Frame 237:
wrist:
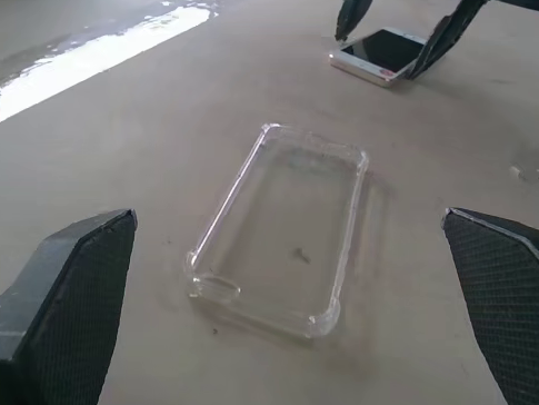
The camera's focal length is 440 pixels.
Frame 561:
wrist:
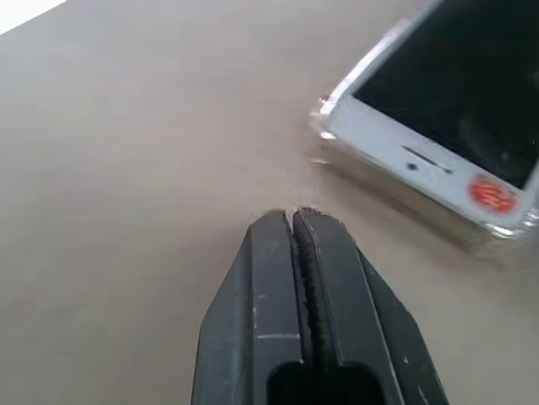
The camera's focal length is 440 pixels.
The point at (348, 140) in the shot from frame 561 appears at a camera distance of 12 centimeters.
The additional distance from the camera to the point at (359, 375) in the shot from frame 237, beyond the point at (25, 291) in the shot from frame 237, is 8 centimeters.
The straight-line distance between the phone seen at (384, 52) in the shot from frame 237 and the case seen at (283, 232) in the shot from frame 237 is 22 centimeters.
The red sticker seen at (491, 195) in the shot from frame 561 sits 11 centimeters from the camera.
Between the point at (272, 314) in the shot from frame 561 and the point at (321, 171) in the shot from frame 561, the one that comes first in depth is the point at (272, 314) in the shot from frame 561.
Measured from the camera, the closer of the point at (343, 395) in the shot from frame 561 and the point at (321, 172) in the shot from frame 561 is the point at (343, 395) in the shot from frame 561.
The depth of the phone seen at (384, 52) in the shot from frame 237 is 34 centimeters.
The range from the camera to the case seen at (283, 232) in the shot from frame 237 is 19 centimeters.
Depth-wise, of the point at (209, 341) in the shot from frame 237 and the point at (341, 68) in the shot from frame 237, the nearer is the point at (209, 341) in the shot from frame 237.
